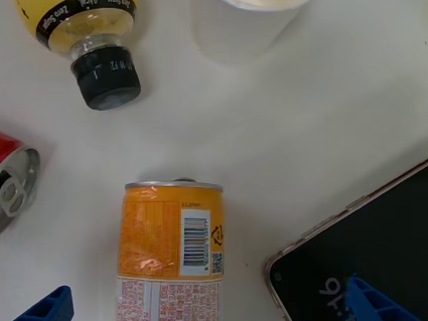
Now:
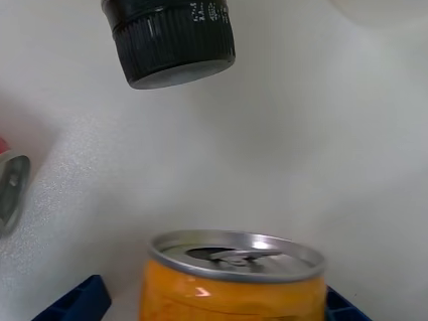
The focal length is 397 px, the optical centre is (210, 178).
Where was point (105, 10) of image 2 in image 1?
[72, 71]
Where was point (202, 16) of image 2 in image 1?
[117, 67]
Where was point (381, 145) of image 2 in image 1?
[250, 132]
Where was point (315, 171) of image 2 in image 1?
[211, 152]
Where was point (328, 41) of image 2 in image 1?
[207, 78]
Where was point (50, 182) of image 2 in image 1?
[52, 175]
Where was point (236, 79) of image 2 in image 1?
[155, 105]
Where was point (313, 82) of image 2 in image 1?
[202, 101]
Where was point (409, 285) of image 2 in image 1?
[284, 217]
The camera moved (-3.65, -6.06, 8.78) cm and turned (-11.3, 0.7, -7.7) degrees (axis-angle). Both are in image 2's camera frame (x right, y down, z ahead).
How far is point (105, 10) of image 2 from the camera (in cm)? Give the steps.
In image 1: (72, 71)
Lens distortion: small
Without the rotation = (72, 71) rotated by (11.3, -0.7, 7.7) degrees = (77, -40)
Shift in y = -40 − 10 = -50 px
Pixels from centre = -40 − 178 = -218 px
Depth = (focal length × move down − pixels from centre × move ahead) ÷ shift = (397 × (-6.06) − (-218) × 8.78) ÷ (-50) = (-2405.82 − (-1914.04)) ÷ (-50) = -491.78 ÷ (-50) = 9.8 cm
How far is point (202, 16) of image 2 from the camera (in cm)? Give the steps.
In image 1: (117, 67)
Lens distortion: small
Without the rotation = (117, 67) rotated by (11.3, -0.7, 7.7) degrees = (127, -37)
Shift in x = 127 − 202 = -75 px
Pixels from centre = 127 − 210 = -83 px
Depth = (focal length × move right − pixels from centre × move ahead) ÷ shift = (397 × (-3.65) − (-83) × 8.78) ÷ (-75) = (-1449.05 − (-728.74)) ÷ (-75) = -720.31 ÷ (-75) = 9.6 cm
